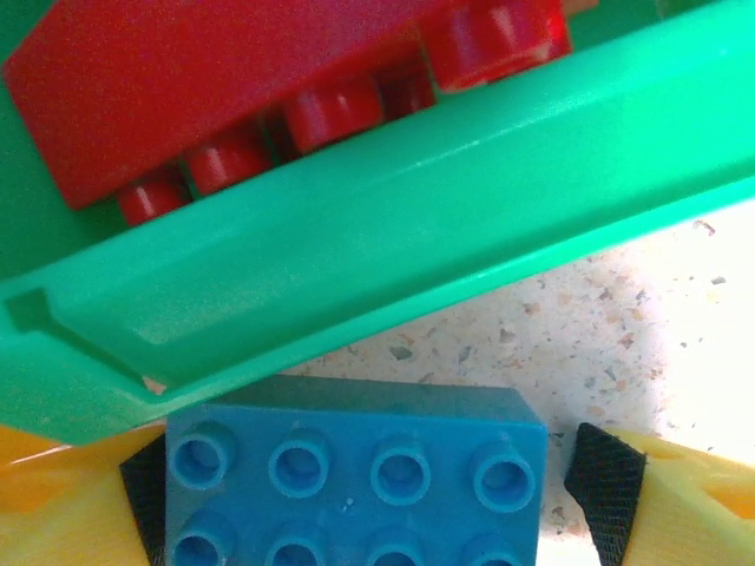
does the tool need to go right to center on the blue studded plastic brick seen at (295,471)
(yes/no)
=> no
